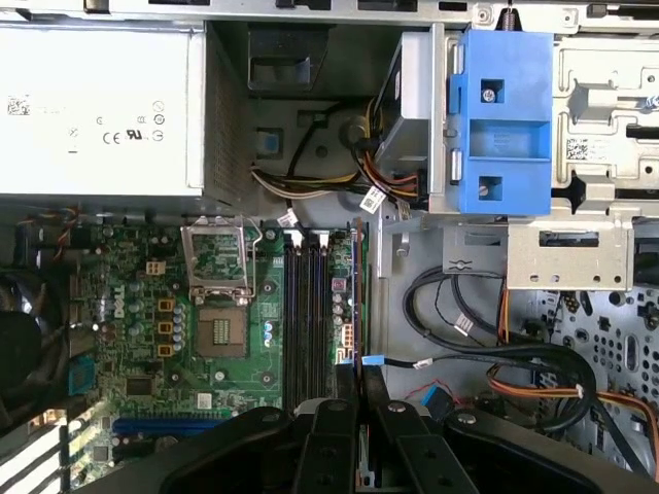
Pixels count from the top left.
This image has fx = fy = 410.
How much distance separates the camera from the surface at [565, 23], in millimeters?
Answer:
183 millimeters.
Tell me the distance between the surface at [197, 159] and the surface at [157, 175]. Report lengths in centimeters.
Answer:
2.0 centimeters.
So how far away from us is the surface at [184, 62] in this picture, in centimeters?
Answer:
18.8 centimeters.
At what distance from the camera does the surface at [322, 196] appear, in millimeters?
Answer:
341 millimeters.
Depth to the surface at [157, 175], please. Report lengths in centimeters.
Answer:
18.8 centimeters.
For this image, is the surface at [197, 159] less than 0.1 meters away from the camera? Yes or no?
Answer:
No.
